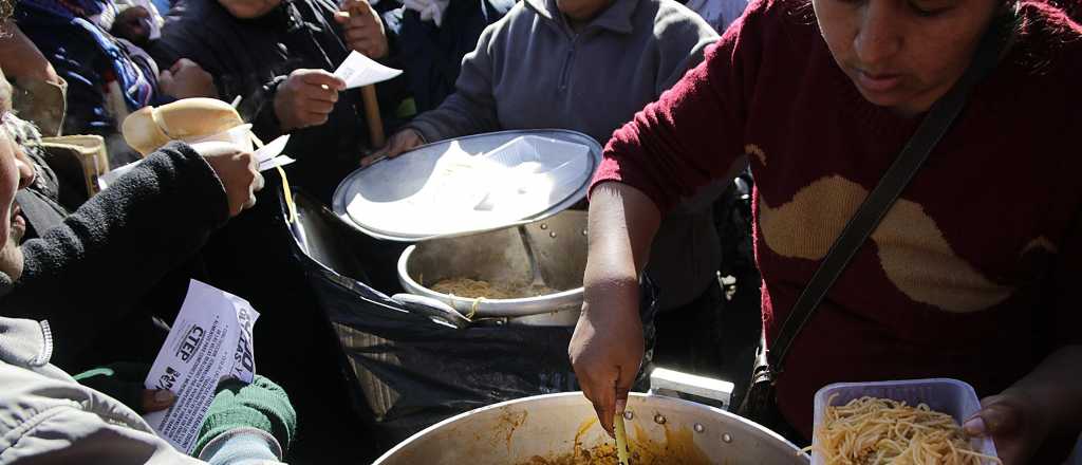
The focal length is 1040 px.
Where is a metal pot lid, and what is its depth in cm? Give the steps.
Position in the image: (469, 184)
Edges: (333, 207), (599, 160)
Apparent size = √((599 - 333)² + (207 - 160)²) = 270 px
Actual size ≈ 46.8 cm
Depth = focal length · actual size / apparent size = 1040 · 46.8 / 270 = 180.3 cm
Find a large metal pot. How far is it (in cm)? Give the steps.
Position in the image: (506, 266)
Edges: (398, 271), (584, 266)
Apparent size = √((584 - 398)² + (271 - 266)²) = 186 px
Actual size ≈ 32.9 cm
Depth = focal length · actual size / apparent size = 1040 · 32.9 / 186 = 184.0 cm
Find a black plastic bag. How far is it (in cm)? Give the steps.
Position in the image: (416, 343)
Edges: (294, 253), (640, 386)
Apparent size = √((640 - 294)² + (386 - 253)²) = 371 px
Actual size ≈ 57.9 cm
Depth = focal length · actual size / apparent size = 1040 · 57.9 / 371 = 162.3 cm
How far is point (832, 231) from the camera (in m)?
1.28
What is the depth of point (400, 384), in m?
1.64
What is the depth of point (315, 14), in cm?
231.1
